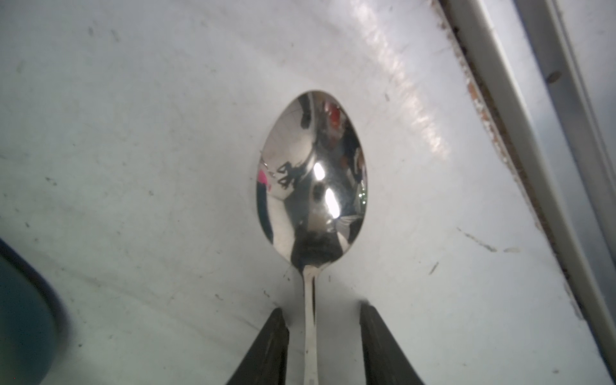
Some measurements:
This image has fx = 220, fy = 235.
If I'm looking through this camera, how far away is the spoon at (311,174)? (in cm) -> 7.6 cm.
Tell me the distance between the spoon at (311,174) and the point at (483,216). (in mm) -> 68 mm.
